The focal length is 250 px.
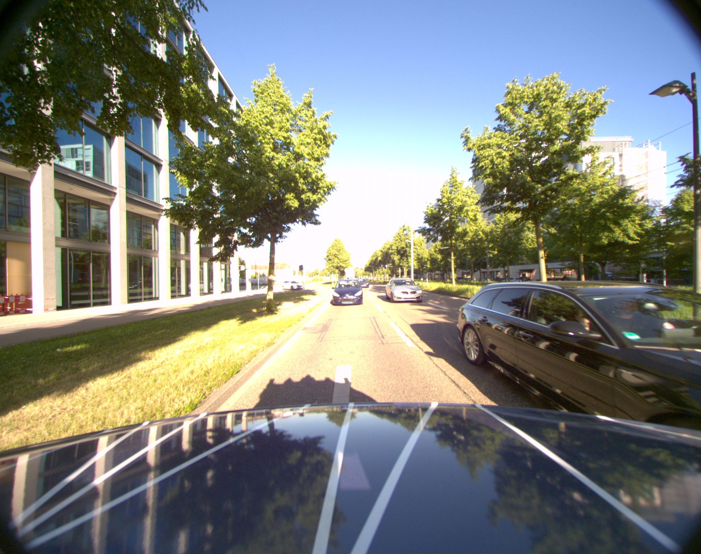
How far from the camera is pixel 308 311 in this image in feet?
36.7

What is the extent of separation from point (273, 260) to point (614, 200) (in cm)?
2455

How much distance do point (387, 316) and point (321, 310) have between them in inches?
167

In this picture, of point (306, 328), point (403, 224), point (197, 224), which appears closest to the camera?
point (306, 328)

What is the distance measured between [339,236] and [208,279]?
2681 cm

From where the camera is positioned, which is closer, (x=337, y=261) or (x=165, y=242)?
(x=165, y=242)

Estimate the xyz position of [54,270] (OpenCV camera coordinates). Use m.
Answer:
(-14.41, -0.46, 11.92)

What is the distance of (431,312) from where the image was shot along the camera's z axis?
1086 cm

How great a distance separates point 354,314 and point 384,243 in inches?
2046

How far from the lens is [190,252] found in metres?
22.7

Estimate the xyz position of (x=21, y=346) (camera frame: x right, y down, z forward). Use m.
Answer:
(-8.67, 1.76, 6.46)

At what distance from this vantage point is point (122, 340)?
6652mm

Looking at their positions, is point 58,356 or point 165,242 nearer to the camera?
point 58,356

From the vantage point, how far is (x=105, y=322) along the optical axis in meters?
10.00

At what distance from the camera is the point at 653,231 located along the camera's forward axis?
23.2 meters

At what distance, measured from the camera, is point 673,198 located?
2189 centimetres

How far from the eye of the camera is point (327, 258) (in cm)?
5037

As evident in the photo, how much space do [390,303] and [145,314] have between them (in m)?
12.9

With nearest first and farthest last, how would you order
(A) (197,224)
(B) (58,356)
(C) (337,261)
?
(B) (58,356) < (A) (197,224) < (C) (337,261)

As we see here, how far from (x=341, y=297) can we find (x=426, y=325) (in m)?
5.97

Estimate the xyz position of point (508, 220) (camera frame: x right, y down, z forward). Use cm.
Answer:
(1967, -742, 3086)

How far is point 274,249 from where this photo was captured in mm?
11382

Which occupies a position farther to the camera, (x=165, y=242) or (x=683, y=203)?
(x=683, y=203)
